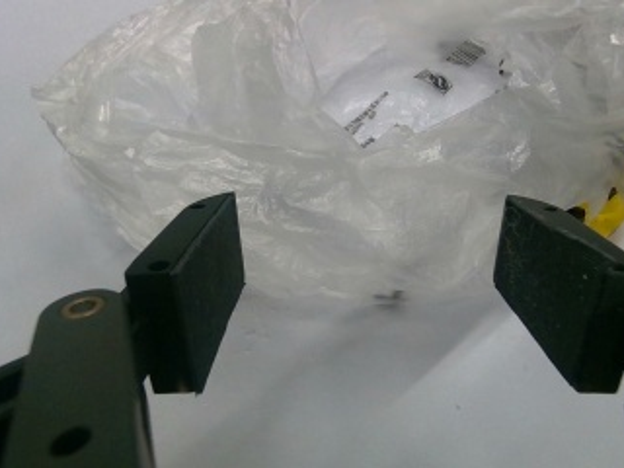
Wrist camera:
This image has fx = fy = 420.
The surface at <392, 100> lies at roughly 9.5 in from the camera.
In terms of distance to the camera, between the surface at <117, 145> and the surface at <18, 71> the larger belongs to the surface at <18, 71>.
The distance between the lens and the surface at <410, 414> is 5.5 in.
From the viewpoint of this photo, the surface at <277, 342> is 6.1 in away.
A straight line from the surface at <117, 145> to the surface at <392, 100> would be 6.1 in long.
